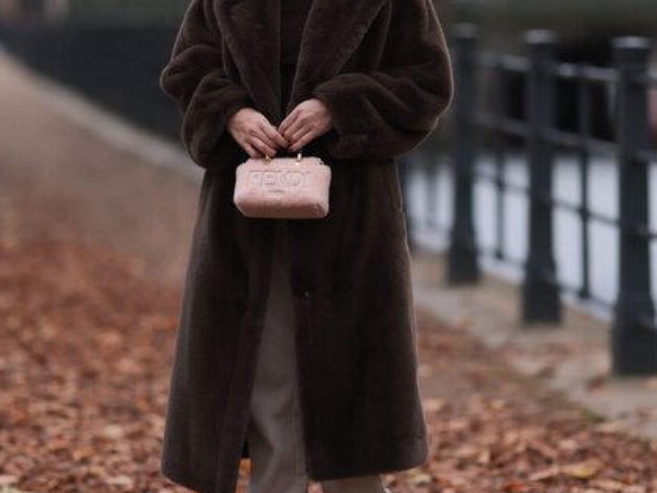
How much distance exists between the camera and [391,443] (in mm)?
8693

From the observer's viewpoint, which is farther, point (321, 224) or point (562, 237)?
point (562, 237)

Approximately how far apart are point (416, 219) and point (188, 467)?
16182 mm

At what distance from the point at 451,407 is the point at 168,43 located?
27.0 m

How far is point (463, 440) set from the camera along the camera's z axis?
1333cm

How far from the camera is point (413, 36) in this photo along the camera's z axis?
8679mm

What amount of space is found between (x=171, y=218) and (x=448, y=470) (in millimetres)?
17081

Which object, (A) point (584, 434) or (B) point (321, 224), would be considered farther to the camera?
(A) point (584, 434)

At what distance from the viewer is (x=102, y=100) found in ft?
183

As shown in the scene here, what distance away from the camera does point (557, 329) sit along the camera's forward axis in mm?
18292

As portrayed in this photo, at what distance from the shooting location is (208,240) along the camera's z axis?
871 centimetres

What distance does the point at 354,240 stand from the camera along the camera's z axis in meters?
8.65

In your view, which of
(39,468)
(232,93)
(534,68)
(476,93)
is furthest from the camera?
(476,93)

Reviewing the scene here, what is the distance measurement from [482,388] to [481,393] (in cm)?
21

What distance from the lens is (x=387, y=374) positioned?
8691mm

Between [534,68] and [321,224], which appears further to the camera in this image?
[534,68]

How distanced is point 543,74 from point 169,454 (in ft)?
31.0

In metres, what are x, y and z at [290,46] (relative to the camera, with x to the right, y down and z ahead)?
(-0.09, -0.46, 8.66)

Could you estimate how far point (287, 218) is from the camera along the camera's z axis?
27.8ft

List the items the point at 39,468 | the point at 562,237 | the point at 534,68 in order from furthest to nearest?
the point at 562,237 > the point at 534,68 > the point at 39,468

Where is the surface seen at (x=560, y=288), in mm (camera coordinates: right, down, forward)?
(1112, 202, 18197)

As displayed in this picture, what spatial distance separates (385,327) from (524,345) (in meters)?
8.77

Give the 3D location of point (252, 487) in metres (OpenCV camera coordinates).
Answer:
(-0.18, 0.56, 8.82)
